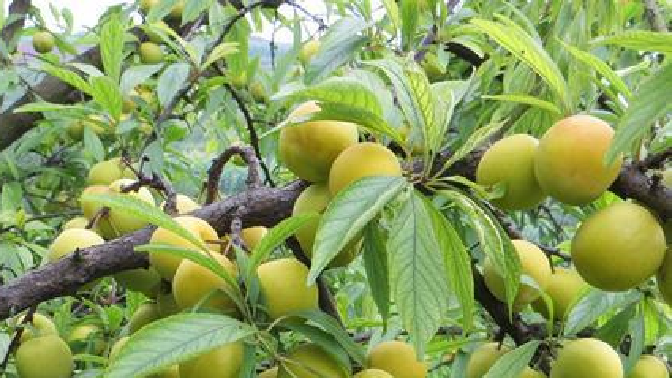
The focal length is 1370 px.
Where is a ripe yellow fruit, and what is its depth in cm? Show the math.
Location: (619, 247)
Edges: (576, 266), (661, 228)
Size in the image = sqrt((661 - 576)**2 + (266 - 228)**2) = 93 px
True size ~ 4.6 cm
Distance from the camera = focal length * true size / size in the image = 1370 * 4.6 / 93 = 67.8 cm
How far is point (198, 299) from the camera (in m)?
0.73
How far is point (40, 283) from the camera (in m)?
0.79
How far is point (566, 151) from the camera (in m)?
0.67
